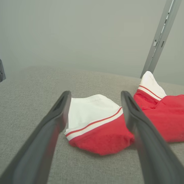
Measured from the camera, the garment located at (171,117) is 247 mm away.
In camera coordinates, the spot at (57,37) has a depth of 740 mm.
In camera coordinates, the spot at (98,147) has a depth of 208 mm.
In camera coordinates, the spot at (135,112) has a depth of 80 mm.
